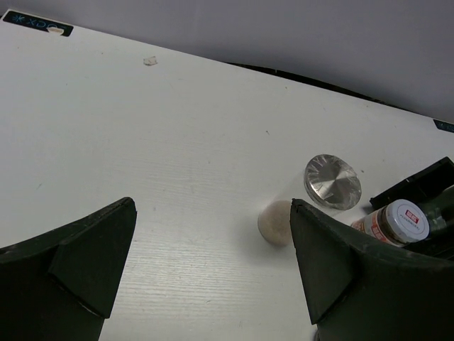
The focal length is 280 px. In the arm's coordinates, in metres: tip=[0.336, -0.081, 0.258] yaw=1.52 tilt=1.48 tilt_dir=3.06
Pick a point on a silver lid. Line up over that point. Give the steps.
Silver lid: at (331, 181)
Going straight down, the gripper lands at: (160, 290)
Gap right in the picture: about 0.156 m
Gap up in the picture: about 0.092 m
Picture right, in the arm's axes = (cos(yaw), sin(yaw)) = (cos(1.52), sin(1.52)) = (0.051, 0.999)
Picture up, in the arm's axes = (-sin(yaw), cos(yaw)) = (-0.999, 0.051)
Move = gap right * picture right + gap up * picture up = 0.156 * (0.051, 0.999) + 0.092 * (-0.999, 0.051) = (-0.084, 0.161) m
Target = tip + move = (0.336, -0.081) + (-0.084, 0.161) = (0.252, 0.080) m
Length of the move = sqrt((-0.084)^2 + 0.161^2) = 0.182 m
Lined up to begin with (within 0.02 m)? 0.182 >= 0.02, so no
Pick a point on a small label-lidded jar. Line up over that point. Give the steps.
Small label-lidded jar: at (399, 224)
Going straight down, the gripper lands at: (160, 290)
Gap right in the picture: about 0.302 m
Gap up in the picture: about 0.083 m
Picture right, in the arm's axes = (cos(yaw), sin(yaw)) = (cos(1.52), sin(1.52)) = (0.051, 0.999)
Picture up, in the arm's axes = (-sin(yaw), cos(yaw)) = (-0.999, 0.051)
Move = gap right * picture right + gap up * picture up = 0.302 * (0.051, 0.999) + 0.083 * (-0.999, 0.051) = (-0.068, 0.306) m
Target = tip + move = (0.336, -0.081) + (-0.068, 0.306) = (0.268, 0.225) m
Length of the move = sqrt((-0.068)^2 + 0.306^2) = 0.313 m
Lined up to begin with (within 0.02 m)? 0.313 >= 0.02, so no
